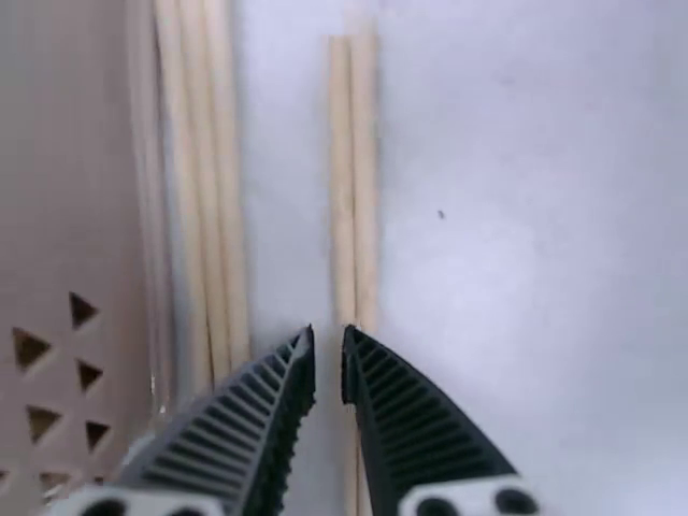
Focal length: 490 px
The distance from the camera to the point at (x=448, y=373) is 0.141 m.
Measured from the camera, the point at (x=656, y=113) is 0.114 m away.
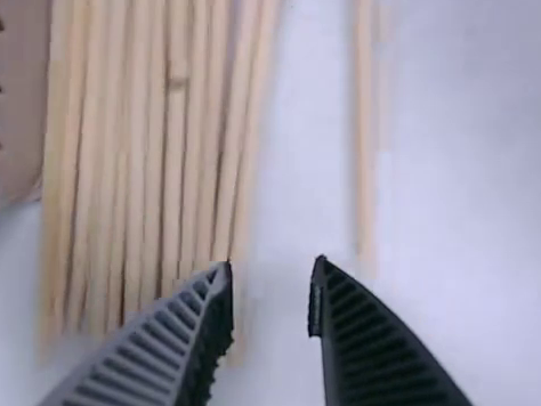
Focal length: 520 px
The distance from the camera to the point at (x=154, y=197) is 0.168 m.
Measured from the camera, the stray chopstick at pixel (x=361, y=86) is 0.155 m away.
